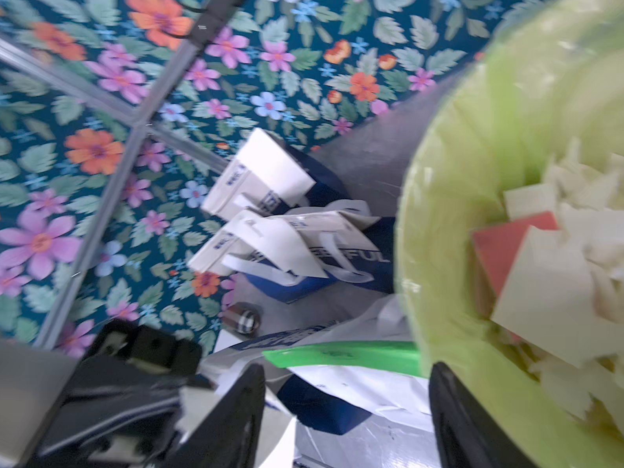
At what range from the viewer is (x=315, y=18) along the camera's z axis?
20.58 inches

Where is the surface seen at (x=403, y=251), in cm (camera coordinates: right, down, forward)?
(6.2, 1.1, 17.0)

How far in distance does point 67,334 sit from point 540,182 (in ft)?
3.19

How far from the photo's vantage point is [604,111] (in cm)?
18.4

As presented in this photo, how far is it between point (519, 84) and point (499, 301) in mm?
168

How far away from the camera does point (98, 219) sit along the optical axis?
755 mm

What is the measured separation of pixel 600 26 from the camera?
0.454 ft

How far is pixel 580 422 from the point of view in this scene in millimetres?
177

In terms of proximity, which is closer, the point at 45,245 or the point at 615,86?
the point at 615,86

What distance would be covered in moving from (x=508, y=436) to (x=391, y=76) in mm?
690

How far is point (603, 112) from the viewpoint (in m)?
0.18

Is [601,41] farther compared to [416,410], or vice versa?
[416,410]

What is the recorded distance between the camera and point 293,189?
54.0 centimetres

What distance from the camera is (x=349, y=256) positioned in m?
0.35

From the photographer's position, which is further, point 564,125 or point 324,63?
point 324,63

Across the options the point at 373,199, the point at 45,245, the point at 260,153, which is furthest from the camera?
the point at 45,245

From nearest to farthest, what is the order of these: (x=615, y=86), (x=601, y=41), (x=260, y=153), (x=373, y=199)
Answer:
1. (x=601, y=41)
2. (x=615, y=86)
3. (x=260, y=153)
4. (x=373, y=199)

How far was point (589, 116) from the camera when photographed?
0.19 m

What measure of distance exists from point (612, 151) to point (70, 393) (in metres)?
0.44

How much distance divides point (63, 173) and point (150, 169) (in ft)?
0.63

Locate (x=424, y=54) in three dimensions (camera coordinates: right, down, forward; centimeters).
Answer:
(25.0, -36.8, 54.9)

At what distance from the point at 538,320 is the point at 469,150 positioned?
0.485ft

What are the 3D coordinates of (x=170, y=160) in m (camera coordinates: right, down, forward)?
(-0.456, -0.228, 0.913)
